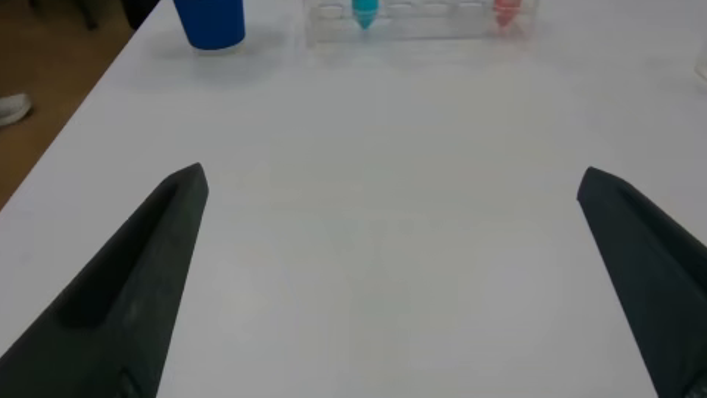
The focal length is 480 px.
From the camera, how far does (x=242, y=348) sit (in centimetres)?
24.8

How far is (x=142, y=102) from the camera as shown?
42.5 centimetres

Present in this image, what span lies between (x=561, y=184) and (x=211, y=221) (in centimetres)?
24.3

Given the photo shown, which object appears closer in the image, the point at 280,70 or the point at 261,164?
the point at 261,164

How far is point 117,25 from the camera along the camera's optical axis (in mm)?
2323

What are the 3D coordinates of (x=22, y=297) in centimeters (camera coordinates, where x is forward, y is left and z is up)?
(27.5, 19.2, -5.7)

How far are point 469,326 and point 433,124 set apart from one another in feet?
0.615

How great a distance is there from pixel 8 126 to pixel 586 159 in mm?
1973

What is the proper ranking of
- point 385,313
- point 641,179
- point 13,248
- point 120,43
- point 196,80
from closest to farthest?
point 385,313
point 13,248
point 641,179
point 196,80
point 120,43

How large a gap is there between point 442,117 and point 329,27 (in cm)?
19.2

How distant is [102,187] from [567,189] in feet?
1.087

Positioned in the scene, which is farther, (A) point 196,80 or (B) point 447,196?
(A) point 196,80

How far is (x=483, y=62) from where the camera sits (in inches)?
18.32

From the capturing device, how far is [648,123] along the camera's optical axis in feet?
1.268

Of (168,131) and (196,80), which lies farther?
(196,80)

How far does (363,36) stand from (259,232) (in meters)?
0.290

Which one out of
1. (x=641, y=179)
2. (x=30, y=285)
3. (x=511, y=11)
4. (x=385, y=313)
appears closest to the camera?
(x=385, y=313)

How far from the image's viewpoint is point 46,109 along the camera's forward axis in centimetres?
177.5

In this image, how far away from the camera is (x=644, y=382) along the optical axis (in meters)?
0.230

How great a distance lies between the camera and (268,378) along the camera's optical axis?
236 mm

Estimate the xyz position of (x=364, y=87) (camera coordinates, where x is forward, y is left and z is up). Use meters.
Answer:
(0.436, -0.010, 0.102)

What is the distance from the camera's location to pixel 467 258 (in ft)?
0.944

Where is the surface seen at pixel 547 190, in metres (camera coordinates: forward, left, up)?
(0.329, -0.135, 0.006)
